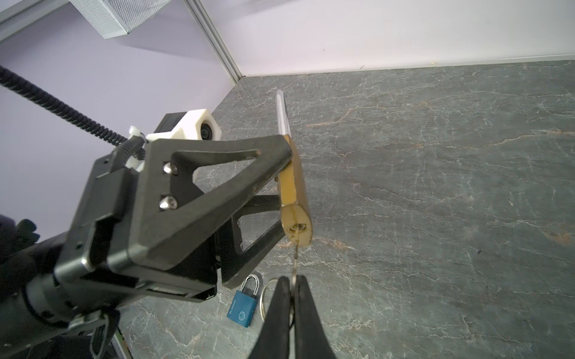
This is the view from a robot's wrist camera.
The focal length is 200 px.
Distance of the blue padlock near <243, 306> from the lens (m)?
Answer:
0.294 metres
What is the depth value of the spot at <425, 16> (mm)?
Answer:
404 millimetres
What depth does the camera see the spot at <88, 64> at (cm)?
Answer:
49.5 centimetres
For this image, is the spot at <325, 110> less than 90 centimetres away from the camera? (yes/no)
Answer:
Yes
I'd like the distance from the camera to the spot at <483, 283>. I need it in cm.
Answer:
22.4 centimetres
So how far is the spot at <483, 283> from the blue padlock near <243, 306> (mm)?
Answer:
300 millimetres
